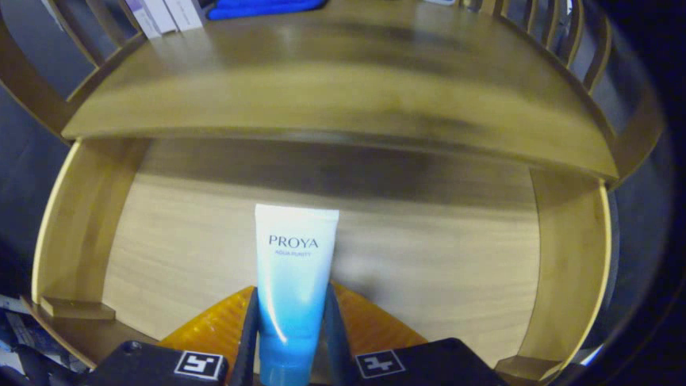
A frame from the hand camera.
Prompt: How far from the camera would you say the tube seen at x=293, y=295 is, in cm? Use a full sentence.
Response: In camera coordinates, the tube seen at x=293, y=295 has a depth of 11.8 centimetres.

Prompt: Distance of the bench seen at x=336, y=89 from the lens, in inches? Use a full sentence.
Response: In this image, the depth of the bench seen at x=336, y=89 is roughly 5.3 inches.

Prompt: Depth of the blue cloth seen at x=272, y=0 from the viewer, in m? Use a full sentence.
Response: Looking through the camera, the blue cloth seen at x=272, y=0 is about 0.195 metres away.

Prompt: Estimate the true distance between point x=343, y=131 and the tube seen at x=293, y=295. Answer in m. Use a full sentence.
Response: Going straight from point x=343, y=131 to the tube seen at x=293, y=295 covers 0.097 metres.

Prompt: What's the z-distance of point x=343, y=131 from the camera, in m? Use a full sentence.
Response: The camera is separated from point x=343, y=131 by 0.122 metres.

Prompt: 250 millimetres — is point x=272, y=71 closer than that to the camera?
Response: Yes.

